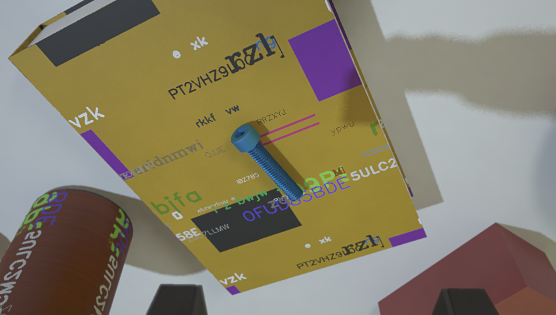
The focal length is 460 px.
**Work out how much farther the block seen at (x=488, y=268) lies from the camera than the can seen at (x=65, y=256) does. Measure in inches.**
2.1 in

**Estimate the true distance between the book seen at (x=189, y=109) and the surface at (x=282, y=291). Measure in inches.**
7.9 in

**What depth would a depth sensor at the camera report for the book seen at (x=189, y=109)? Measure in inches.**
8.4 in

**Compare the depth of the surface at (x=297, y=300) and the surface at (x=470, y=54); which is closer to the camera?**
The surface at (x=470, y=54)

